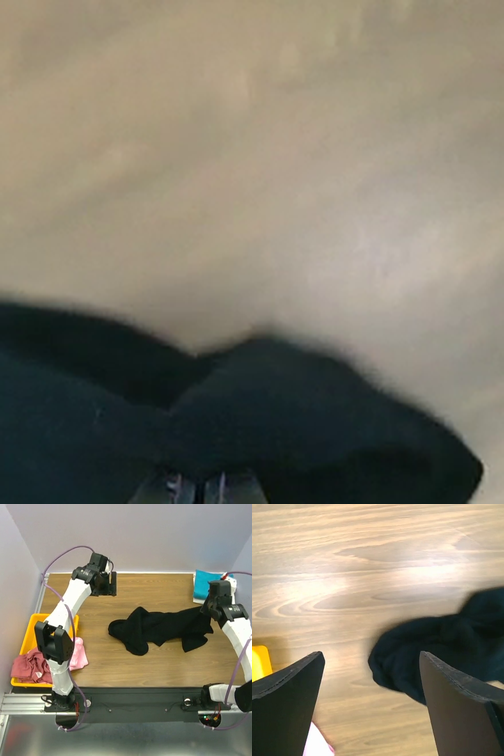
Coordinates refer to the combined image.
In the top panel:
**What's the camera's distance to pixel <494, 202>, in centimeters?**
37 cm

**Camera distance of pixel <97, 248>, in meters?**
0.38 m

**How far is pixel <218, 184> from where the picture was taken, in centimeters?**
38 cm

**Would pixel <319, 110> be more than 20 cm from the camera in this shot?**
yes

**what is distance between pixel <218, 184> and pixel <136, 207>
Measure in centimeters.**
4 cm

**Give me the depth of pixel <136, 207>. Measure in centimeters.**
38 cm

